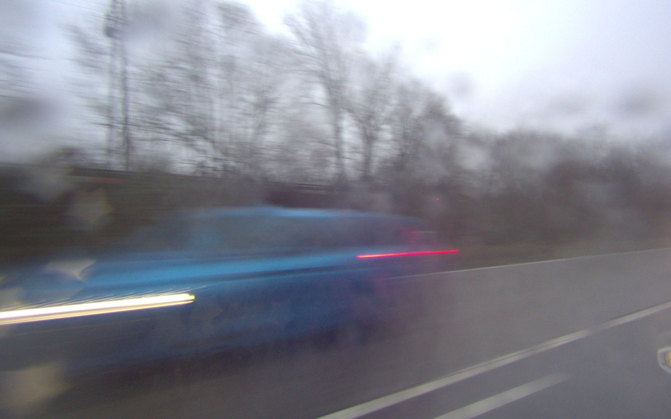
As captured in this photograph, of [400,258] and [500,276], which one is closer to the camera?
[400,258]

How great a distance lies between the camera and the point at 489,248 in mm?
12585

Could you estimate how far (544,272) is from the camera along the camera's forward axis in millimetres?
8667

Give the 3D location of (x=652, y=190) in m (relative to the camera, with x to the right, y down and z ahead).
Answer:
(30.31, -1.73, 33.32)

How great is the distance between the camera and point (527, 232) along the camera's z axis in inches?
787

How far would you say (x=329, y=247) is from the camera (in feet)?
12.0

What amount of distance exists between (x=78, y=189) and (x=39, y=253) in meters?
1.94

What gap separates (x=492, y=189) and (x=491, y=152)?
243 cm

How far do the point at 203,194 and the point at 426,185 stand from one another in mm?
13731

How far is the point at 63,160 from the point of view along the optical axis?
9.82 meters

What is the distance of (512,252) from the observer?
12.7m

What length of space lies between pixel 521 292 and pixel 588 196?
2382cm

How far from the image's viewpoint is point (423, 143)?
21323 millimetres

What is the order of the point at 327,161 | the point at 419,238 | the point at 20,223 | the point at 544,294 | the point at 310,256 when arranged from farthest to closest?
1. the point at 327,161
2. the point at 20,223
3. the point at 544,294
4. the point at 419,238
5. the point at 310,256

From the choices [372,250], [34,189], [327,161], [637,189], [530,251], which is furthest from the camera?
[637,189]

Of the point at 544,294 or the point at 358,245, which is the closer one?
the point at 358,245

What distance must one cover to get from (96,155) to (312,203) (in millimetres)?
7086

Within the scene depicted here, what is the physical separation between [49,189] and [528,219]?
76.3 feet

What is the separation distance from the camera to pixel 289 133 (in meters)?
18.9

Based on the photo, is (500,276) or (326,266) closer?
(326,266)

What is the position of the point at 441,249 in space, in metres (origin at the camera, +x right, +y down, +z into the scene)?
(1.43, 0.52, 4.68)

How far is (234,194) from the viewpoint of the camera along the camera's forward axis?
11.9 meters

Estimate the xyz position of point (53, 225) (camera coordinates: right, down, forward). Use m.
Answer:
(-7.03, 0.40, 8.71)
